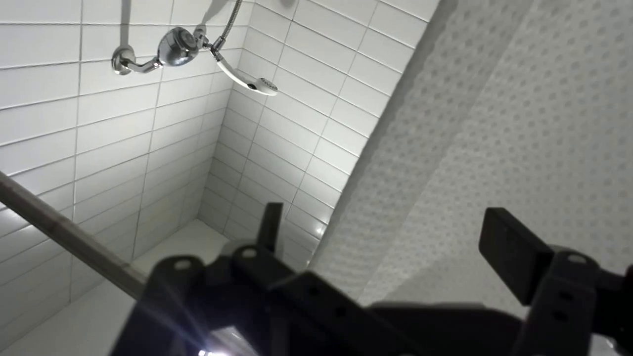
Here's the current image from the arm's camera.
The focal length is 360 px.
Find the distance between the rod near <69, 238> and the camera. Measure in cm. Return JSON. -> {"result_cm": 37.9}
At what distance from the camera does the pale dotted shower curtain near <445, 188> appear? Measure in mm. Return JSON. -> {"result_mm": 242}
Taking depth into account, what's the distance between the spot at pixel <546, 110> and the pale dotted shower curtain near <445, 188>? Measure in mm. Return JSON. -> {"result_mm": 73}
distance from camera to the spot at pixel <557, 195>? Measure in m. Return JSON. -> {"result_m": 0.211}
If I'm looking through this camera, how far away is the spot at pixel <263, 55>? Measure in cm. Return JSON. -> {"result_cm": 119.9}
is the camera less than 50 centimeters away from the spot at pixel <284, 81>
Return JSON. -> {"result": false}
